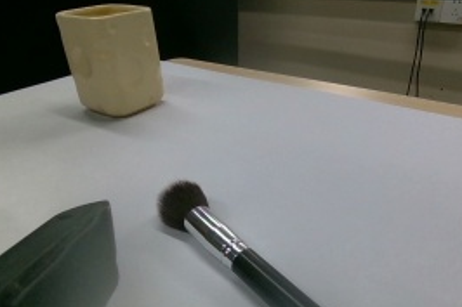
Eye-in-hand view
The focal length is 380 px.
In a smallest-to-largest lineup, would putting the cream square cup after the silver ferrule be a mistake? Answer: no
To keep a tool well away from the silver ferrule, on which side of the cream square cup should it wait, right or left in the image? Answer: left
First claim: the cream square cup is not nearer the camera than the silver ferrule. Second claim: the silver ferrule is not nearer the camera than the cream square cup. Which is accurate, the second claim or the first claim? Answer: the first claim
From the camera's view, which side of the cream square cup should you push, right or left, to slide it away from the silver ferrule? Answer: right
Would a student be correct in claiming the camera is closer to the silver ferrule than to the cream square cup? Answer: yes
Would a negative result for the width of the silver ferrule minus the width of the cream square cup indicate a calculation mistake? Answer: no
